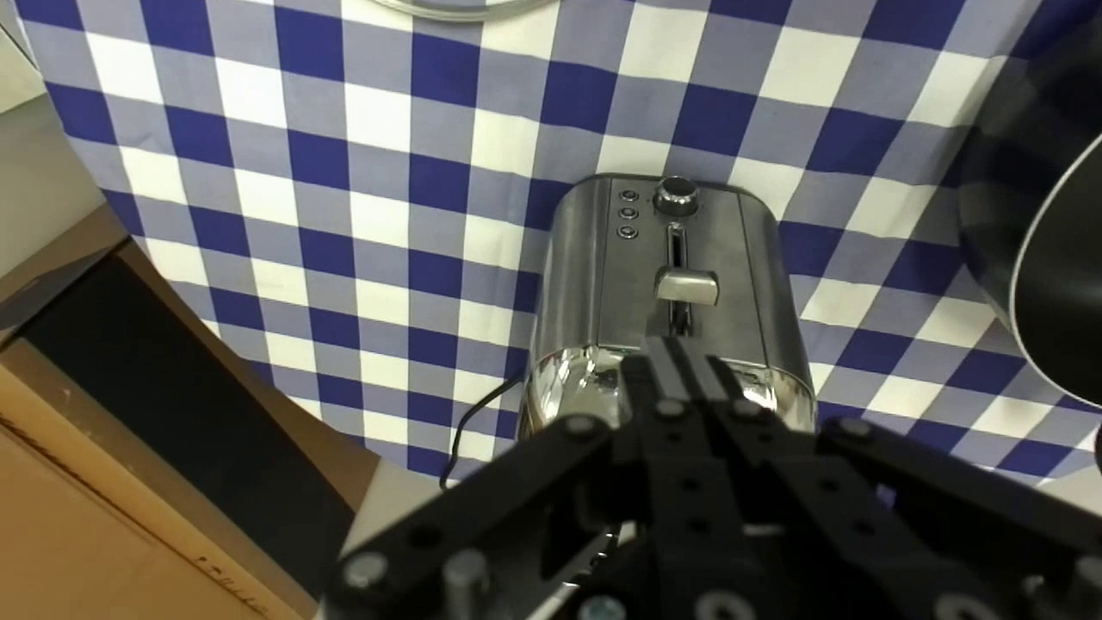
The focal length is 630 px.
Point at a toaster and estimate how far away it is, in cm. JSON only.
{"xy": [675, 287], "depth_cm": 30.0}
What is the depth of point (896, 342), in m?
0.474
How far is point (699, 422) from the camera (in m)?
0.125
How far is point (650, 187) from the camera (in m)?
0.397
